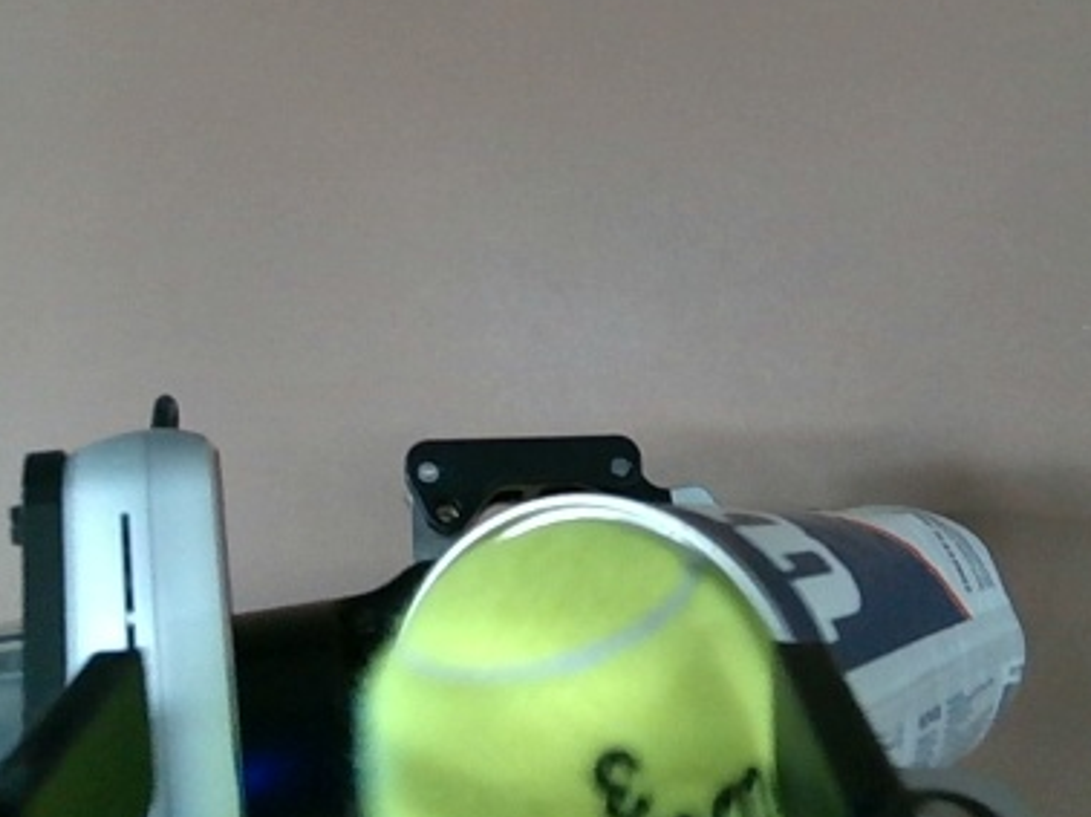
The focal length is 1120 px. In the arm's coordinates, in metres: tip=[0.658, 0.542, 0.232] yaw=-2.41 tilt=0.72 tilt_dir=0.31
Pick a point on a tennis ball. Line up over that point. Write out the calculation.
Tennis ball: at (564, 723)
Where the gripper would land: (462, 671)
Offset right in the picture: about 0.020 m
Offset up in the picture: about -0.005 m
Picture right, in the arm's axes = (cos(yaw), sin(yaw)) = (cos(-2.41), sin(-2.41)) = (-0.744, -0.668)
Picture up, in the arm's axes = (-sin(yaw), cos(yaw)) = (0.668, -0.744)
Move = offset right * picture right + offset up * picture up = 0.020 * (-0.744, -0.668) + (-0.005) * (0.668, -0.744) = (-0.018, -0.010) m
Target = tip + move = (0.658, 0.542) + (-0.018, -0.010) = (0.640, 0.532) m
Length of the move = sqrt((-0.018)^2 + (-0.010)^2) = 0.021 m
Lined up before the move (within 0.02 m)? 0.021 >= 0.02, so no
